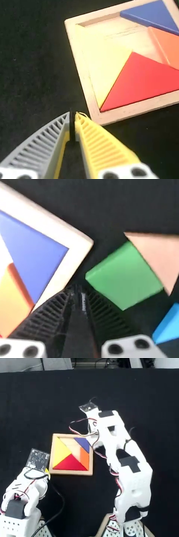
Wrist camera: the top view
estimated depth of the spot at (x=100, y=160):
85 mm
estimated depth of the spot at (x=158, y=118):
164 mm
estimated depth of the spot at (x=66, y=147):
161 mm
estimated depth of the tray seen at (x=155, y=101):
169 mm
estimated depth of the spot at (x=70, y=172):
155 mm
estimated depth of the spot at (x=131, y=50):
186 mm
